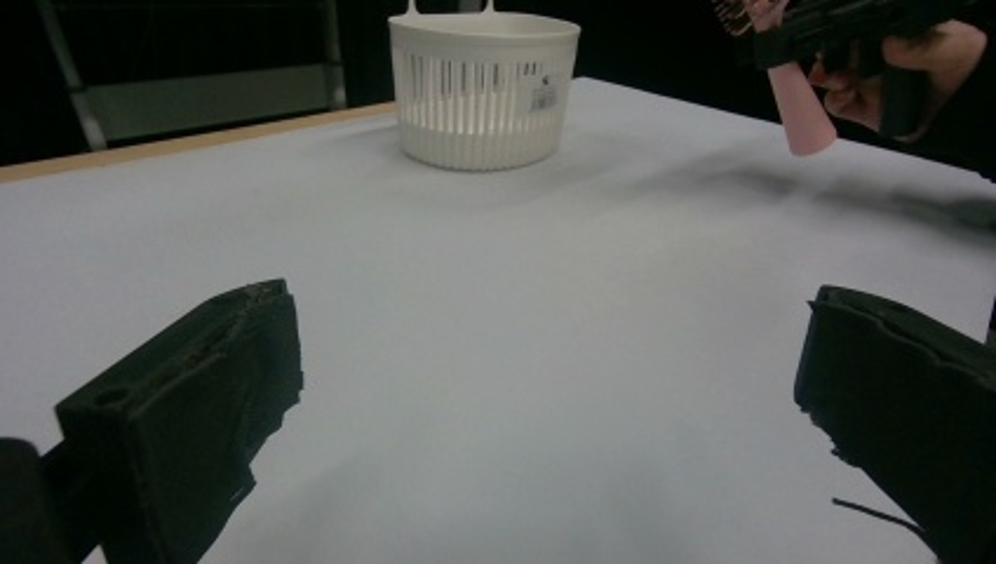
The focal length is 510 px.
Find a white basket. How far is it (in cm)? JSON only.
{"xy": [482, 64], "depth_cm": 35.7}
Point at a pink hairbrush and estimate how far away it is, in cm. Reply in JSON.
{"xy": [811, 142], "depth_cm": 35.7}
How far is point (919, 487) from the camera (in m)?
0.07
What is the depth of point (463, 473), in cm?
17.7
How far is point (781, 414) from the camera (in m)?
0.21
